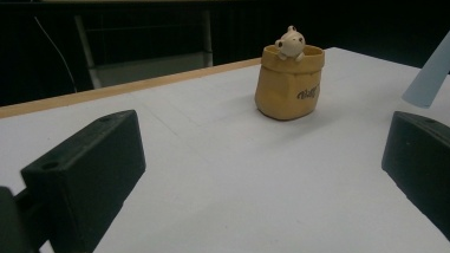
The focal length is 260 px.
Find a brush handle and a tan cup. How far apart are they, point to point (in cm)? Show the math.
Brush handle: at (419, 95), depth ≈ 27.5 cm
Tan cup: at (287, 92), depth ≈ 29.7 cm
Difference in the image plane ≈ 14.0 cm
Depth difference = 29.7 − 27.5 = 2.2 cm
Straight-line distance = √(difference in the image plane² + depth difference²) = √(14.0² + 2.2²) = 14.2 cm
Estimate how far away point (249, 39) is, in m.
2.096
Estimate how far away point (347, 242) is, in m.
0.172
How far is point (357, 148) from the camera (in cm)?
27.2
